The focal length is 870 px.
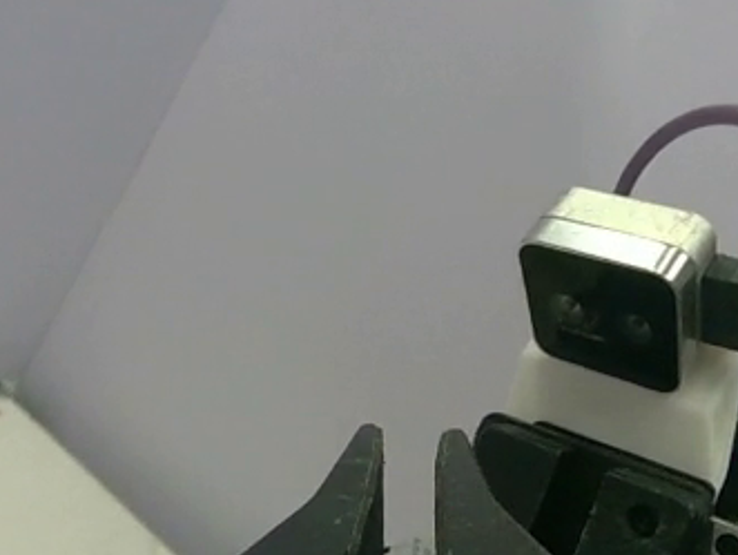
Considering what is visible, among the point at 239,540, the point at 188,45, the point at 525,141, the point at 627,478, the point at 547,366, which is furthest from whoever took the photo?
the point at 188,45

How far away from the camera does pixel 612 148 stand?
0.77 meters

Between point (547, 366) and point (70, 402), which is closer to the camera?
point (547, 366)

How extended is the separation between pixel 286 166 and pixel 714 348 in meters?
0.74

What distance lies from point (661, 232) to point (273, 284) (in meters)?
0.74

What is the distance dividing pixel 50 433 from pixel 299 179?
41.2cm

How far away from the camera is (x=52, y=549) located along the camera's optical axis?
0.77 m

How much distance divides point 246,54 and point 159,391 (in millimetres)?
368

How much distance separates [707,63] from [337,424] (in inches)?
18.73

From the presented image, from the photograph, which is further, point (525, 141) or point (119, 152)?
point (119, 152)

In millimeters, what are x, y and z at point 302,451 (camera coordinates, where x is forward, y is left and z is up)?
(869, 66, -174)

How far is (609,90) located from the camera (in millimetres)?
777

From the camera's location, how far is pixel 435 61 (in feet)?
2.80

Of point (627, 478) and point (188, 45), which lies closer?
point (627, 478)

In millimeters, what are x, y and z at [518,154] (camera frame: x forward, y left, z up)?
(808, -139, 113)

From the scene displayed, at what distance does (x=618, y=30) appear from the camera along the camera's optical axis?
2.554ft

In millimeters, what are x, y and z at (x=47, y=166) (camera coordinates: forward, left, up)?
(895, 312, 107)

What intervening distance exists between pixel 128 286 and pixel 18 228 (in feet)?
0.42

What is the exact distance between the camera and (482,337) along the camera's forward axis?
803 millimetres

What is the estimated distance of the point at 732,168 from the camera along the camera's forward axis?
2.361 feet

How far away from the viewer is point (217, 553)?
896 mm

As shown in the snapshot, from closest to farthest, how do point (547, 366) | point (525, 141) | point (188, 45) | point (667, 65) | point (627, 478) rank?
point (627, 478) < point (547, 366) < point (667, 65) < point (525, 141) < point (188, 45)

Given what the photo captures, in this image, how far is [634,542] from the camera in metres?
0.17
